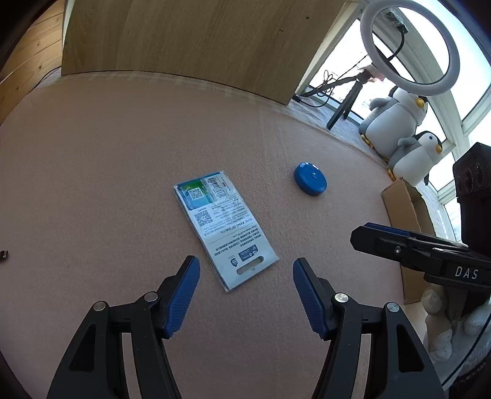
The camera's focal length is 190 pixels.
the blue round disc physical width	4.8 centimeters.
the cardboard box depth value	27.0 centimeters.
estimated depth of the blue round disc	23.5 centimeters.
